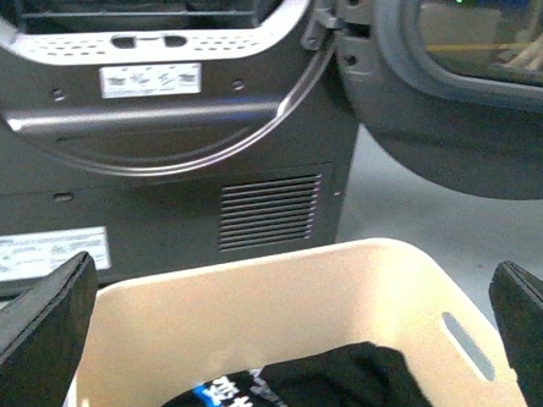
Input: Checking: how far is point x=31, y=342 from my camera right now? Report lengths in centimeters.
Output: approx. 7.4 cm
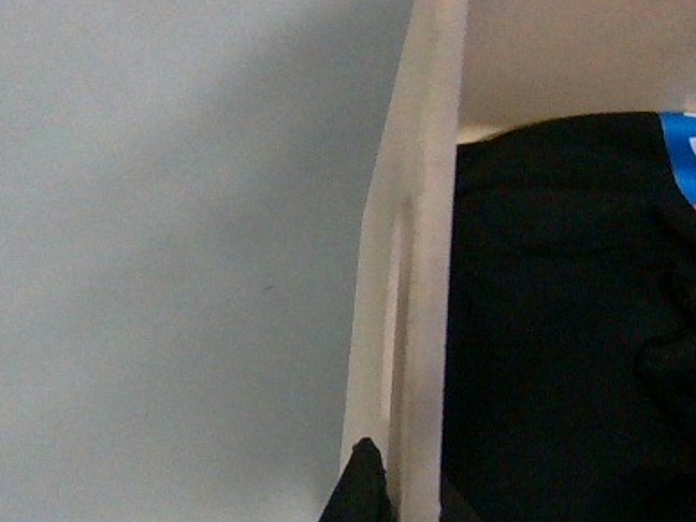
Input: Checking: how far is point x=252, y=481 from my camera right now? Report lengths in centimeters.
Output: approx. 30.5 cm
